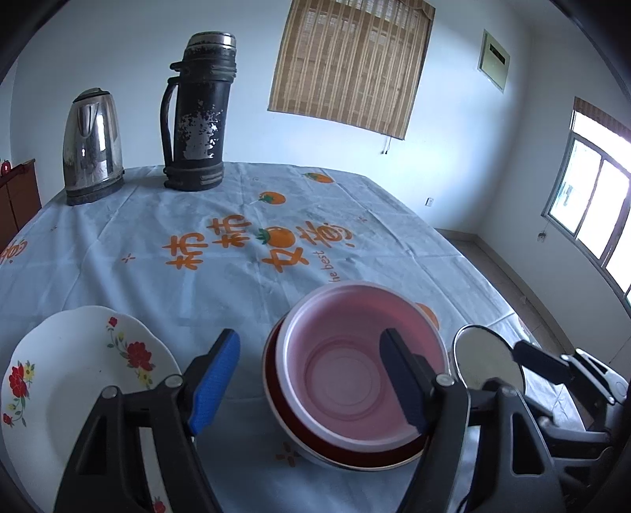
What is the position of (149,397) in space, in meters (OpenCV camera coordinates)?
(-0.056, 0.045, 0.063)

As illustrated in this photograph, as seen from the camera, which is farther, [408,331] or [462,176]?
[462,176]

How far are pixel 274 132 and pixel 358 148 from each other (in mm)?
691

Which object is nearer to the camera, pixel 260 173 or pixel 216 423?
pixel 216 423

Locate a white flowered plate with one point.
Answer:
(75,379)

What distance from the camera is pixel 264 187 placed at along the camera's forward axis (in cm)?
49.9

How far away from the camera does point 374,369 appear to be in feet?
0.594

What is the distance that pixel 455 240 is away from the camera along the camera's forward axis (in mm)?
2707

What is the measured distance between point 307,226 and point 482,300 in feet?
1.067

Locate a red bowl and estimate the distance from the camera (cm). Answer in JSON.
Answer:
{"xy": [276, 389], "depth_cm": 11.5}

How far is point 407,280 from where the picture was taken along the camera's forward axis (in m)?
0.327

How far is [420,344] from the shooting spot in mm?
160

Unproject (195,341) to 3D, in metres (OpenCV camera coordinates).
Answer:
(-0.099, 0.062, 0.187)

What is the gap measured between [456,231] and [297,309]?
320.2 cm

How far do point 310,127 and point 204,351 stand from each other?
5.880 feet

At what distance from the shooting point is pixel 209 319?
0.690 ft

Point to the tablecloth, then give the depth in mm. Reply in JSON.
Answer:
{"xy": [237, 245], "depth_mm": 311}

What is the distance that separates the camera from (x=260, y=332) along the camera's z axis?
21.3 cm

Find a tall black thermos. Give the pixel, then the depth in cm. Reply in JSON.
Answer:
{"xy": [199, 115], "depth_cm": 33.9}

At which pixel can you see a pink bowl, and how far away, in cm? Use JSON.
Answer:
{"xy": [357, 351], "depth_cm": 19.0}

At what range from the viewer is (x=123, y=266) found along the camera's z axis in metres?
0.230

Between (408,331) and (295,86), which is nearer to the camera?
(408,331)

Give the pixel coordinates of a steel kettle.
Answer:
[93, 146]
